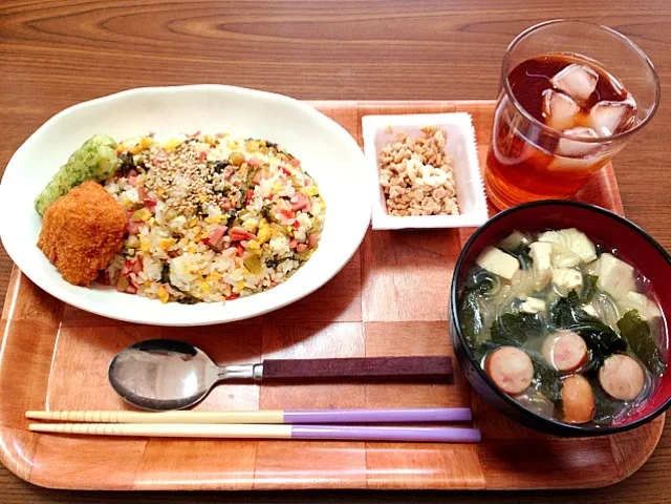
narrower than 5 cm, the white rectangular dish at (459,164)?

no

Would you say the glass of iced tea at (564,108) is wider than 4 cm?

yes

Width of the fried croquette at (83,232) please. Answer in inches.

2.0 in

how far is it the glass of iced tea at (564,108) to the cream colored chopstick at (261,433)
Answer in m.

0.224 m

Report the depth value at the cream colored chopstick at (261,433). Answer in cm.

39.1 cm

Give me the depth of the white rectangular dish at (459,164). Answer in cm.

46.7 cm

